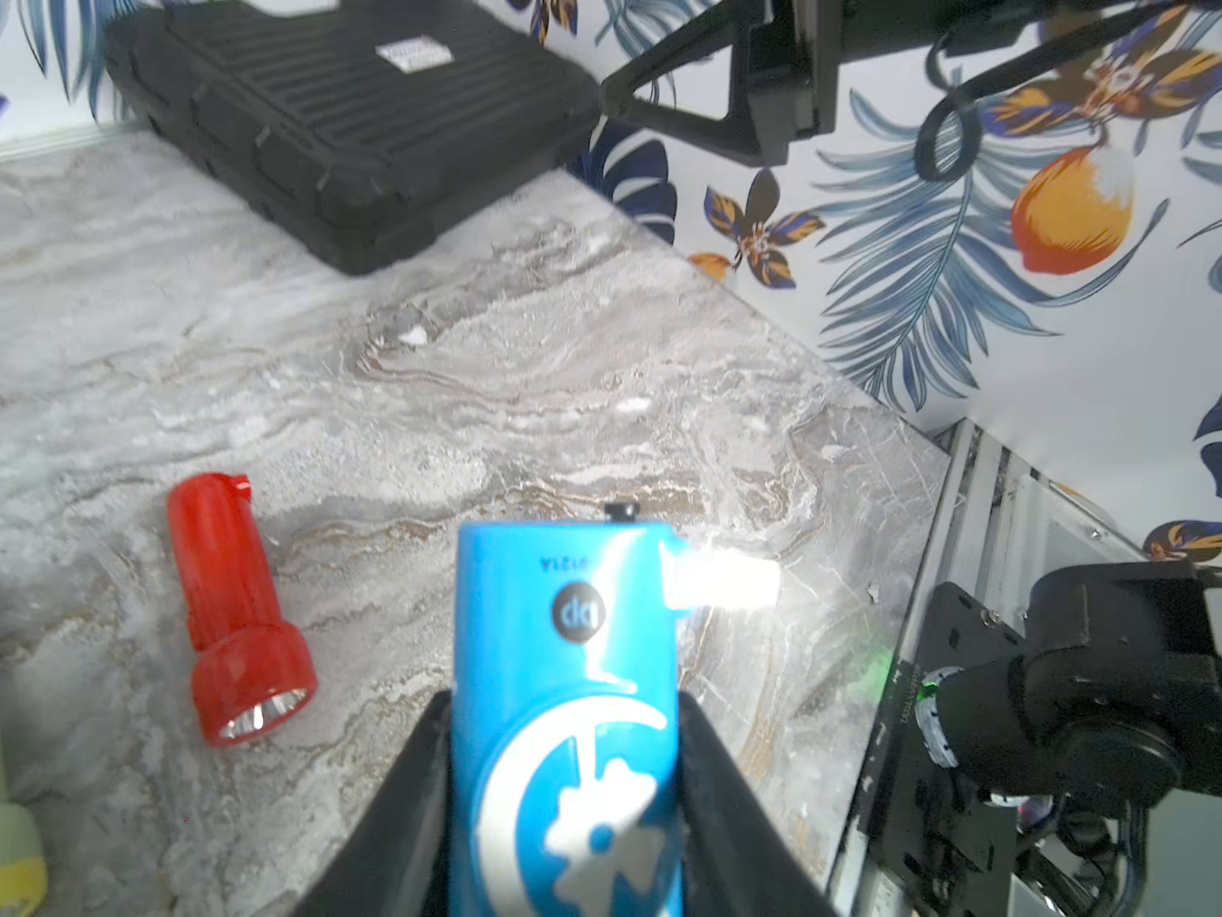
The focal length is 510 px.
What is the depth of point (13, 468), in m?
0.27
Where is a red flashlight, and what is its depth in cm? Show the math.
Location: (256, 670)
Endpoints: (195, 476), (266, 729)
Size in pixels = sqrt((266 - 195)^2 + (729 - 476)^2) = 263 px
True size: about 12.0 cm
Distance = focal length * true size / size in pixels = 510 * 12.0 / 263 = 23.3 cm
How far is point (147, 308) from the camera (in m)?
0.34
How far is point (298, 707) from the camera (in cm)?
24.0
